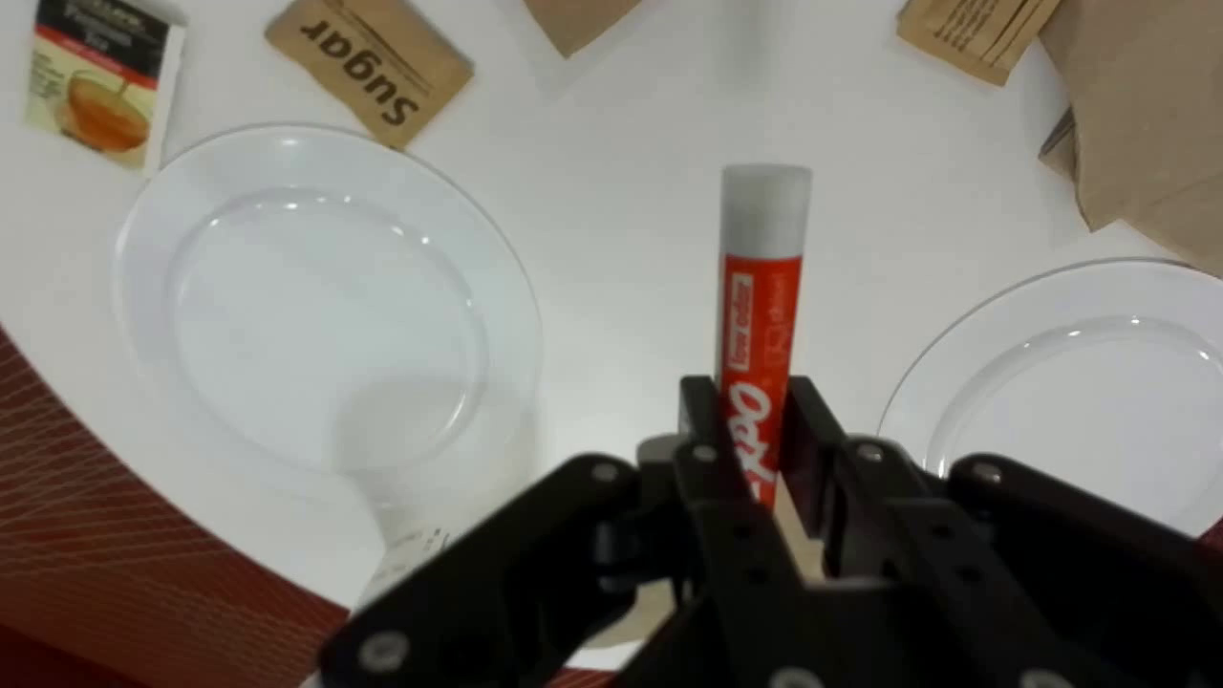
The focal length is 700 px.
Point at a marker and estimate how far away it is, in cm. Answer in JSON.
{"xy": [761, 319], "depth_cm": 14.5}
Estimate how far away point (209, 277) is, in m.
0.296
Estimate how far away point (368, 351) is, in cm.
31.1
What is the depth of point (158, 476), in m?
0.342
